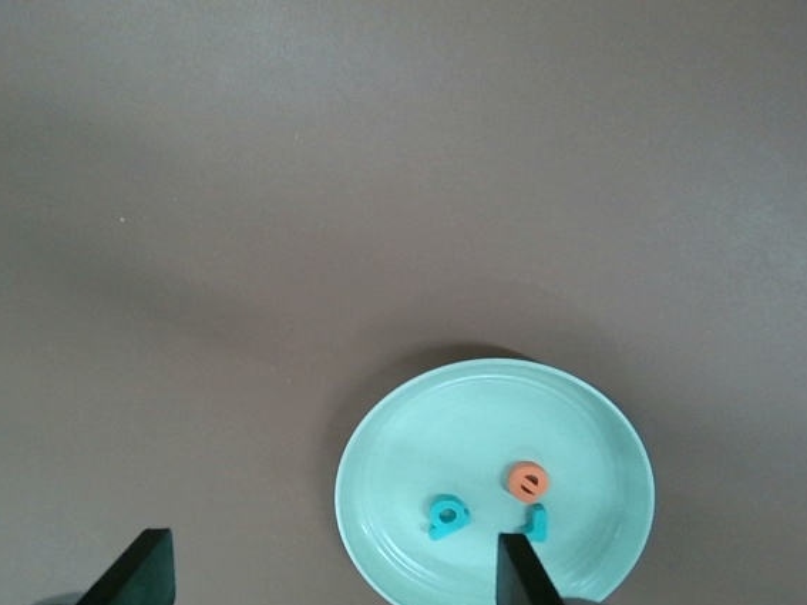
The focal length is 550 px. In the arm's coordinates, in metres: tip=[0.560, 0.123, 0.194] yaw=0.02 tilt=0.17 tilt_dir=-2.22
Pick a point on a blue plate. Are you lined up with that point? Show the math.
Blue plate: at (447, 434)
Where the gripper would land: (389, 360)
Gap right in the picture ≈ 0.038 m
Gap up in the picture ≈ -0.048 m
Picture right, in the arm's axes = (cos(yaw), sin(yaw)) = (cos(0.02), sin(0.02)) = (1.000, 0.020)
Picture up, in the arm's axes = (-sin(yaw), cos(yaw)) = (-0.020, 1.000)
Move = gap right · picture right + gap up · picture up = 0.038 · (1.000, 0.020) + (-0.048) · (-0.020, 1.000) = (0.039, -0.047) m
New position = tip + move = (0.560, 0.123) + (0.039, -0.047) = (0.599, 0.076) m
Distance to move = √(0.039² + (-0.047)²) = 0.061 m
Lined up (within 0.02 m)? 0.061 ≥ 0.02, so no
